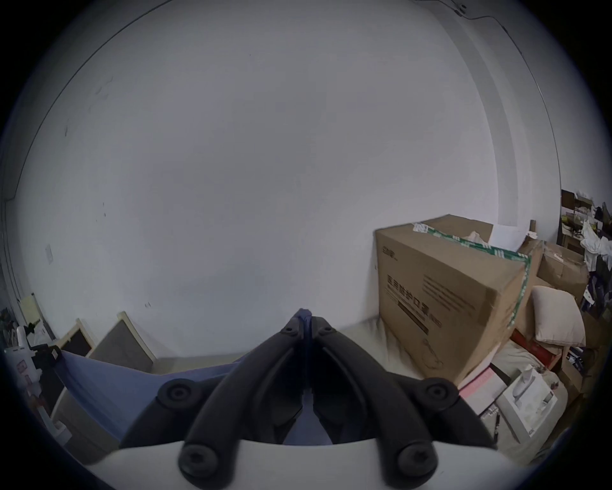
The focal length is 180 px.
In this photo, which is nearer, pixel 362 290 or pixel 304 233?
pixel 304 233

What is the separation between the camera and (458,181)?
0.83m

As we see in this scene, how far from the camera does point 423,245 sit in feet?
1.86

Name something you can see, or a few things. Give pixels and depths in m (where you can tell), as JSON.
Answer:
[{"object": "cushion", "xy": [556, 315]}, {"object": "large cardboard box", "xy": [447, 299], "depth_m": 0.414}]

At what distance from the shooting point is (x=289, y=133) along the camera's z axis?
0.64 m

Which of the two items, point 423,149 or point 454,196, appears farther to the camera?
point 454,196

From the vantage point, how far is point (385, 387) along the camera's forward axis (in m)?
0.05

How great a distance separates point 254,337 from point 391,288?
73.7 centimetres

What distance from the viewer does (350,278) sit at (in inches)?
34.29

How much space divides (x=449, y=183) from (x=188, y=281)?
4.992ft

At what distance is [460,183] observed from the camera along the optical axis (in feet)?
2.75

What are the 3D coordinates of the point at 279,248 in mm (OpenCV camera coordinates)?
(-113, 12, 770)

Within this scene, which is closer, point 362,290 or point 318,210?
point 318,210

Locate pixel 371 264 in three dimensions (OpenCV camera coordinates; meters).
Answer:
(0.328, 0.099, 0.871)

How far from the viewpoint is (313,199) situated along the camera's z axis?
2.425 ft

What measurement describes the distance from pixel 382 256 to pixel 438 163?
639 mm

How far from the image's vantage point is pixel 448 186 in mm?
829

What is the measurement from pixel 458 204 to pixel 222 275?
1425 mm
